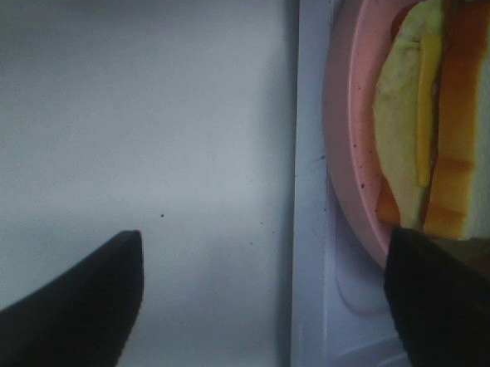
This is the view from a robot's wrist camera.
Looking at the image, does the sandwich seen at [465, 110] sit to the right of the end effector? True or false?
true

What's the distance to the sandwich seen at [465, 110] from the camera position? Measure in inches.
8.8 inches

